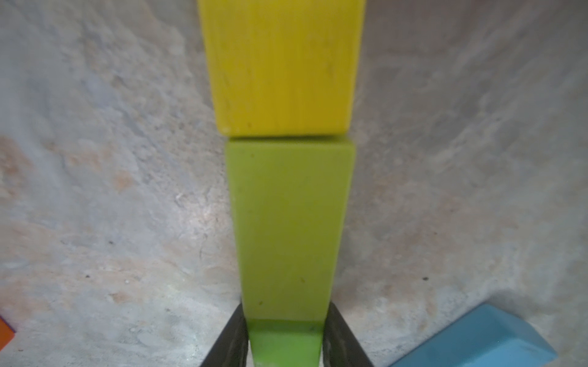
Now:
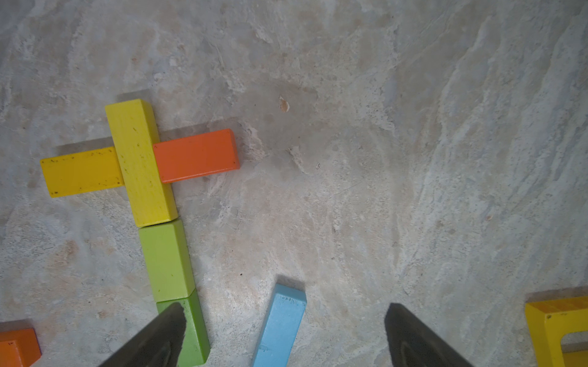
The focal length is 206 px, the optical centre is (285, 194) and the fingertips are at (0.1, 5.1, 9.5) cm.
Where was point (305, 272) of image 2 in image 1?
[554, 294]
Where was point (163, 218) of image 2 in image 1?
[328, 123]
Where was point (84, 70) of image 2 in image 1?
out of view
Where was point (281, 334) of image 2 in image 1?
out of view
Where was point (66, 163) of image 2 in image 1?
out of view
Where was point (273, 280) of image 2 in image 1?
[481, 297]
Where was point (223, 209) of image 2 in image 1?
[475, 126]
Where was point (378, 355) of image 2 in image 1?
out of view
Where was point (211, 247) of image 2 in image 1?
[389, 219]
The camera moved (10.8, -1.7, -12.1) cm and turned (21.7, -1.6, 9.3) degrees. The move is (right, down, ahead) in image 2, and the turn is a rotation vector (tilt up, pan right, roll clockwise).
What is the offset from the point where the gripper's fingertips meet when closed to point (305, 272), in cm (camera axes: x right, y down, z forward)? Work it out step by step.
In image 1: (554, 294)
Lens distortion: small
Corrected for the turn = (554, 294) rotated by (-21.7, 1.6, -9.3) degrees = (673, 357)
Shift in x = 673 - 305 = 368 px
Pixels from centre = 673 - 285 = 388 px
Depth = (focal length * move right - pixels from centre * move ahead) / shift = (206 * 10.8 - 388 * (-12.1)) / 368 = (2224.8 - (-4694.8)) / 368 = 6919.6 / 368 = 18.8 cm
Right of the camera ~ 1.8 cm
Down from the camera ~ 6.7 cm
From the fingertips = (right, down, depth) - fingertips = (1.8, 6.7, 18.8) - (0.1, 5.1, 9.5) = (1.7, 1.6, 9.3) cm
Would closing now pinch that exact spot? no
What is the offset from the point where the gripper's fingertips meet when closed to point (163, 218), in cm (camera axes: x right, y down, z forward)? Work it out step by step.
In image 1: (328, 123)
Lens distortion: small
Corrected for the turn = (328, 123) rotated by (-21.7, 1.6, -9.3) degrees = (326, 197)
Shift in x = 326 - 163 = 163 px
Pixels from centre = 326 - 285 = 41 px
Depth = (focal length * move right - pixels from centre * move ahead) / shift = (206 * 10.8 - 41 * (-12.1)) / 163 = (2224.8 - (-496.1)) / 163 = 2720.9 / 163 = 16.7 cm
Right of the camera ~ -9.8 cm
Down from the camera ~ 1.8 cm
From the fingertips = (right, down, depth) - fingertips = (-9.8, 1.8, 16.7) - (0.1, 5.1, 9.5) = (-9.9, -3.3, 7.2) cm
Would closing now pinch that exact spot? no
